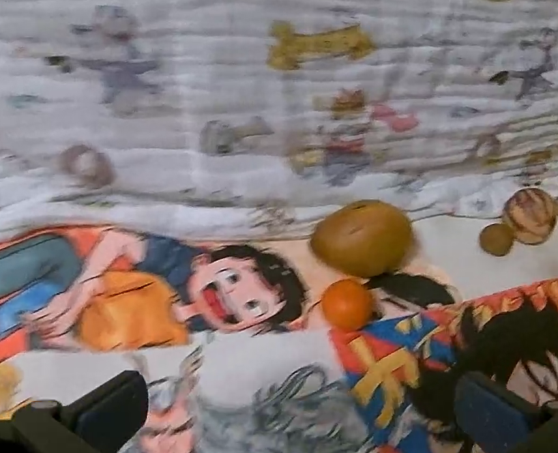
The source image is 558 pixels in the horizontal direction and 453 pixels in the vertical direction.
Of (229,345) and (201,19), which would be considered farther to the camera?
(229,345)

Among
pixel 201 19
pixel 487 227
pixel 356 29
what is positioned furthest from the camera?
pixel 487 227

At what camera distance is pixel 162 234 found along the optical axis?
338mm

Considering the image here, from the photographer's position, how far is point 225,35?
0.270 meters

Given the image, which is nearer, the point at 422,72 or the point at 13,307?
the point at 13,307

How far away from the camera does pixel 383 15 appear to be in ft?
0.945

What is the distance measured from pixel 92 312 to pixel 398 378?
0.647 feet

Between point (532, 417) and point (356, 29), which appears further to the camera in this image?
point (356, 29)

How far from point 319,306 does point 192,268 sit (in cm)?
9.1

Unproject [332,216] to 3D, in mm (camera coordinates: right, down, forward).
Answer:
(37, -7, 341)

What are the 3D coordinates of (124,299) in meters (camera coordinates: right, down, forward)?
(-0.101, 0.046, 0.301)

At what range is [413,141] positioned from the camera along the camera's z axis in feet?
1.175

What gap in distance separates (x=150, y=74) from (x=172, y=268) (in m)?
0.130

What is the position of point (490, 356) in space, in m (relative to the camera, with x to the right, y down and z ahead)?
(0.141, 0.086, 0.293)

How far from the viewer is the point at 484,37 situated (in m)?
0.314

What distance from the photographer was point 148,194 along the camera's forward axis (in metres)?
0.329

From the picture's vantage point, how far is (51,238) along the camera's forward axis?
31.6cm

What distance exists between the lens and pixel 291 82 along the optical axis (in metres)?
0.299

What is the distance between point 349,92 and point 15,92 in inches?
8.66

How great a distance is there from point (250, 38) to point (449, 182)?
0.220m

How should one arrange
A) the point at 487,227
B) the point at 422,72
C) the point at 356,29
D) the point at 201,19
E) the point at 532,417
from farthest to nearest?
the point at 487,227
the point at 422,72
the point at 356,29
the point at 201,19
the point at 532,417

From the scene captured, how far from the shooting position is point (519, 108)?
36.2 centimetres

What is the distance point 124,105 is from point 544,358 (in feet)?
1.075
